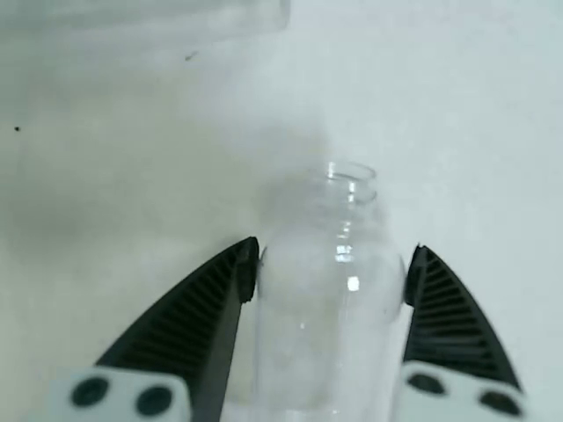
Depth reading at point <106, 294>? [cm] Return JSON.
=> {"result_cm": 14.3}
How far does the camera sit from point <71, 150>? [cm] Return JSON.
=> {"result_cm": 12.9}
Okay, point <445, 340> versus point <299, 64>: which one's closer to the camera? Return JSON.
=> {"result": "point <445, 340>"}
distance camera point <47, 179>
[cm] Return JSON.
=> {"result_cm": 13.1}
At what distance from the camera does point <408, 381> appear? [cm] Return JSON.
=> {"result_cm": 7.6}
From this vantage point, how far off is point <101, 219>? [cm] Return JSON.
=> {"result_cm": 13.6}
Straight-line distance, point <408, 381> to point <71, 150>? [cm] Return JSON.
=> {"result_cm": 11.9}
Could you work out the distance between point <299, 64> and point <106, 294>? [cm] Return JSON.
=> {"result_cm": 10.4}
